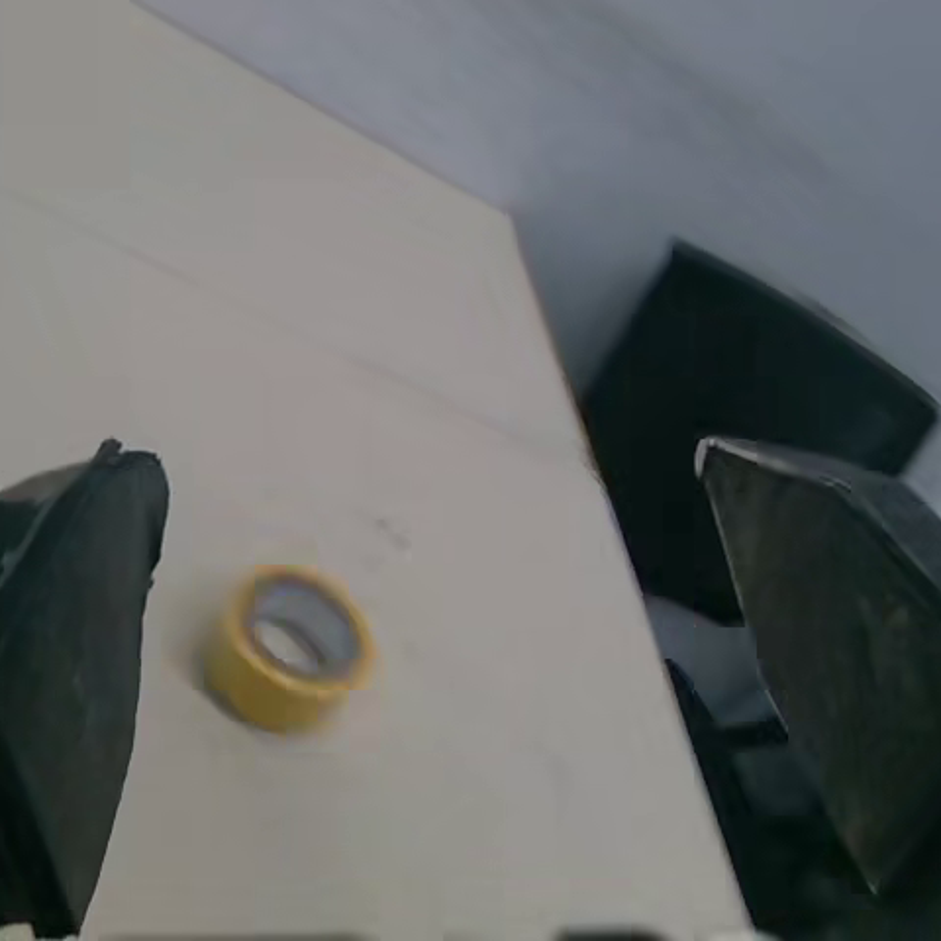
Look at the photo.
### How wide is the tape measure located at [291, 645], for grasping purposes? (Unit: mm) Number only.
38

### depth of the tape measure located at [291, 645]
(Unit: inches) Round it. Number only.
8

